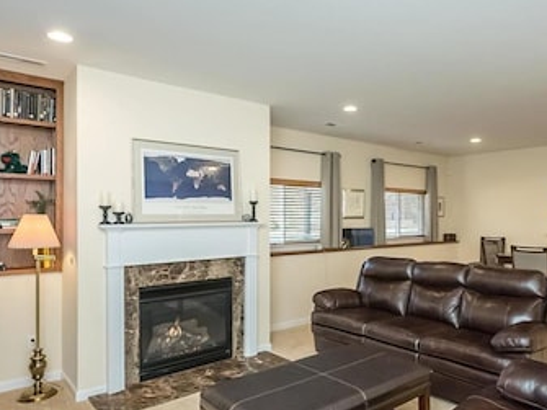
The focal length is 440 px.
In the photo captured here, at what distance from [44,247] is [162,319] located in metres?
1.06

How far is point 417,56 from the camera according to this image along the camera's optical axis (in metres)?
3.00

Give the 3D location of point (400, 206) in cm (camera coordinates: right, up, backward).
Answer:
(208, -3, -695)

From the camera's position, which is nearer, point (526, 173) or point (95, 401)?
point (95, 401)

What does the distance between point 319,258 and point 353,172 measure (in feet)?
4.65

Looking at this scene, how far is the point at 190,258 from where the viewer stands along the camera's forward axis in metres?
3.96

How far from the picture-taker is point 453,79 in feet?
11.3

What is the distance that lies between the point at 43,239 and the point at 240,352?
6.39ft

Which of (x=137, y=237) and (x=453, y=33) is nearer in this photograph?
(x=453, y=33)

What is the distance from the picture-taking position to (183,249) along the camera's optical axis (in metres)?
3.94

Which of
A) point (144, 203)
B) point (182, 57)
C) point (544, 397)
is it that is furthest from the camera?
point (144, 203)

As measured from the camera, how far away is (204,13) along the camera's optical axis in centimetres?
253

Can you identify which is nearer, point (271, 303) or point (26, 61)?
point (26, 61)

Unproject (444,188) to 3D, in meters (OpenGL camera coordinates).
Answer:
(3.05, 0.29, -7.54)

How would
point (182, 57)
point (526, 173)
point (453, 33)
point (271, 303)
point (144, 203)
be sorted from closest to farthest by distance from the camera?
point (453, 33)
point (182, 57)
point (144, 203)
point (271, 303)
point (526, 173)

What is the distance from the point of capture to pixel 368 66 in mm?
3250

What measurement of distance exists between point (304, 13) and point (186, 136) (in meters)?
1.83

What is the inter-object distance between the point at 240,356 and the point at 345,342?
1061 millimetres

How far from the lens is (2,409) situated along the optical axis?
131 inches

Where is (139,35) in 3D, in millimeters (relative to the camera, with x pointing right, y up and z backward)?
(-798, 1041, -2862)

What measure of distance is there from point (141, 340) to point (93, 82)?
2052mm

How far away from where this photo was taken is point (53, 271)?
3.87 metres

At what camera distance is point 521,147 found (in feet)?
21.2
